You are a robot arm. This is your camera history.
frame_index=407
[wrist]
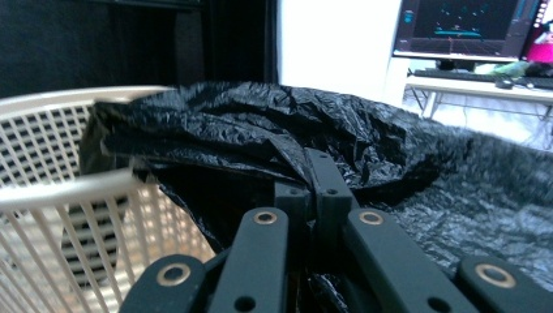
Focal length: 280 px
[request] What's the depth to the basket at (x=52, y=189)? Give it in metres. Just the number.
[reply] 0.14
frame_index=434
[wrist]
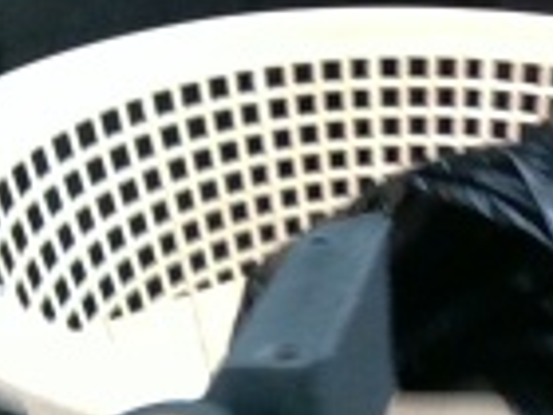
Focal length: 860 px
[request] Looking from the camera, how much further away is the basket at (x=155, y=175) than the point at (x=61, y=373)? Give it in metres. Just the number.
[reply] 0.16
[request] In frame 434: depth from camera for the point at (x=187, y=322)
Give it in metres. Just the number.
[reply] 0.34
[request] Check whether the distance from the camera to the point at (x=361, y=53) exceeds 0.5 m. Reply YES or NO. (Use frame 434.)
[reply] NO
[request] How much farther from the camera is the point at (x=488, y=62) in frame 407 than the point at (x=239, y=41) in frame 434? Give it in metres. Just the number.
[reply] 1.13
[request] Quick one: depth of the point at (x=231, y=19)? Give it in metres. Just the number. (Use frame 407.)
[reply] 1.51
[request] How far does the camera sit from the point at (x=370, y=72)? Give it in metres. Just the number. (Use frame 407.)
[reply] 1.71
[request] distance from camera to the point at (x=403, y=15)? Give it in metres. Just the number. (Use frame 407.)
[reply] 1.53
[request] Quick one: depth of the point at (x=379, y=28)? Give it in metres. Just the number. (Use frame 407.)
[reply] 1.60
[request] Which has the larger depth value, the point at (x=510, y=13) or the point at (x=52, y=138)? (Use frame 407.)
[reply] point at (x=510, y=13)
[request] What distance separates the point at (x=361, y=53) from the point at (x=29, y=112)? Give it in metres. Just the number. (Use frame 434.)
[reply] 0.13
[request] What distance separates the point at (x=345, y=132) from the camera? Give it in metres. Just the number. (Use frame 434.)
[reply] 0.36
